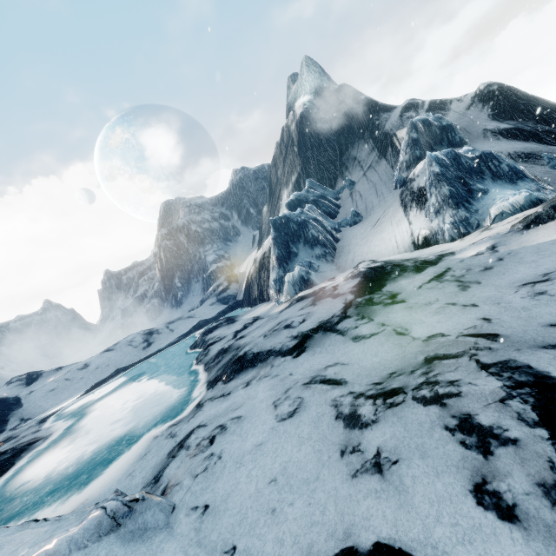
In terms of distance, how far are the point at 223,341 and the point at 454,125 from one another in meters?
28.1

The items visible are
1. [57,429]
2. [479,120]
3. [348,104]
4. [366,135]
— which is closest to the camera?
[57,429]

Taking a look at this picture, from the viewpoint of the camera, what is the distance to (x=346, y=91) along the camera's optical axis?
141ft

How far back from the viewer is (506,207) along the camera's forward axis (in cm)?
1470

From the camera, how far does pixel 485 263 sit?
10.5 metres

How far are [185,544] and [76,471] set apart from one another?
9.84 meters

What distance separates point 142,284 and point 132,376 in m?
60.1

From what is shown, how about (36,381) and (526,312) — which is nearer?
(526,312)

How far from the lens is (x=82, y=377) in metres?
31.0

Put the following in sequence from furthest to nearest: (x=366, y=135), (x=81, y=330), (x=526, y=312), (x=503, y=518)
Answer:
(x=81, y=330)
(x=366, y=135)
(x=526, y=312)
(x=503, y=518)

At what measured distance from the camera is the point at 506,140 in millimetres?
23703

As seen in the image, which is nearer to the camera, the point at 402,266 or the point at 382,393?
the point at 382,393

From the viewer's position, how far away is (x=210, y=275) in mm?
56062

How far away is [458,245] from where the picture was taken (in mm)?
15148

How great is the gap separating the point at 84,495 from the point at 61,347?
84.4 metres

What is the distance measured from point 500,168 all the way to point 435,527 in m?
22.2

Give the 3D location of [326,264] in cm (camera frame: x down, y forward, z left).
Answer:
(-116, 2400, -416)

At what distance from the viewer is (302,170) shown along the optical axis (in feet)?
134

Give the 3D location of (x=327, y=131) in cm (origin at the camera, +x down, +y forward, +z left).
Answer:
(-2225, 4225, -759)

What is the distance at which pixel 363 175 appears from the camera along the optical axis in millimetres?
34688

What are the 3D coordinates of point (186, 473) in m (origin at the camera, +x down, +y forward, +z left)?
(4.27, 6.09, 2.01)

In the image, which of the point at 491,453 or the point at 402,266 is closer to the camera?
the point at 491,453

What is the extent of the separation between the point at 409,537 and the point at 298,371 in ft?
19.5
